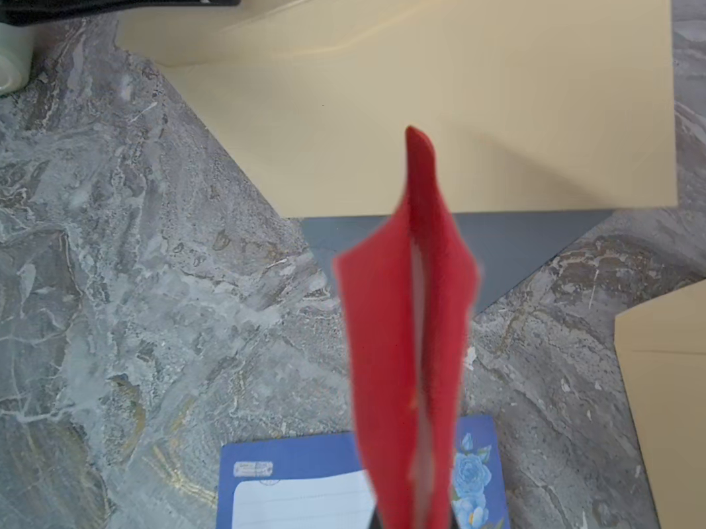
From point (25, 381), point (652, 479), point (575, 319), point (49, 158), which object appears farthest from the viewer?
point (49, 158)

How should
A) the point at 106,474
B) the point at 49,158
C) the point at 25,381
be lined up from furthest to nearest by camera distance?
the point at 49,158 > the point at 25,381 > the point at 106,474

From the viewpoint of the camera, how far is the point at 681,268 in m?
0.27

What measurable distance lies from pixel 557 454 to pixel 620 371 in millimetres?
63

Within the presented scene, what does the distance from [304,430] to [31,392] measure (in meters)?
0.20

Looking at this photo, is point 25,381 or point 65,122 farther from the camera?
point 65,122

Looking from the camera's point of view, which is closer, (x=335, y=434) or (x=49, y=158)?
(x=335, y=434)

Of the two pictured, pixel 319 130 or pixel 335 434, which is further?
pixel 335 434

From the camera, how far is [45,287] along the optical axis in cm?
38.4

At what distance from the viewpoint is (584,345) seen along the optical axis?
0.885ft

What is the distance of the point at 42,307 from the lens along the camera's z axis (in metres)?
0.38

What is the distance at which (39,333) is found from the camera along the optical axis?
368mm

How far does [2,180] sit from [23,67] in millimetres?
108

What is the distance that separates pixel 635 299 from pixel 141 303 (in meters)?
0.35

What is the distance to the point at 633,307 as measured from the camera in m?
0.26

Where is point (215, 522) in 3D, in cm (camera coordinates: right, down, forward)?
(-7.7, 14.0, 28.9)

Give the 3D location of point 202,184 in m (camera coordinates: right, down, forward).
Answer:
(-0.121, -0.064, 0.388)

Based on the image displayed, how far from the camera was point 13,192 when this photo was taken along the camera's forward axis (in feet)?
1.42

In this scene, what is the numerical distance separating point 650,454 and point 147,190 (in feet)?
1.34

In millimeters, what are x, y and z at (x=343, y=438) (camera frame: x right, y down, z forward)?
(-3, 99, 286)

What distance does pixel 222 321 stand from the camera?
0.34 meters

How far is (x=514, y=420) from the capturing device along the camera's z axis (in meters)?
0.27

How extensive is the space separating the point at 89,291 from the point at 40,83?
248 millimetres
